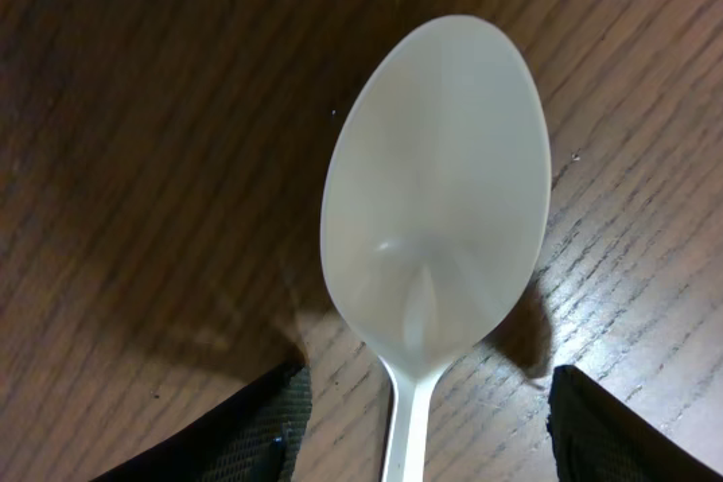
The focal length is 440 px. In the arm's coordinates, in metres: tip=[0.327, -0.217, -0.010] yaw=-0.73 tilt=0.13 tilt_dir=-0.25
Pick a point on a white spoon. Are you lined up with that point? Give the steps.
White spoon: at (438, 193)
Spot straight below the gripper: (426, 398)
Gap right in the picture ≈ 0.001 m
Gap up in the picture ≈ 0.047 m
Picture right, in the arm's axes = (cos(yaw), sin(yaw)) = (cos(-0.73), sin(-0.73)) = (0.745, -0.667)
Picture up, in the arm's axes = (-sin(yaw), cos(yaw)) = (0.667, 0.745)
Move = gap right · picture right + gap up · picture up = 0.001 · (0.745, -0.667) + 0.047 · (0.667, 0.745) = (0.032, 0.034) m
Goal = tip + move = (0.327, -0.217) + (0.032, 0.034) = (0.359, -0.183) m
Length of the move = √(0.032² + 0.034²) = 0.047 m
Lined up (within 0.02 m)? 0.047 ≥ 0.02, so no
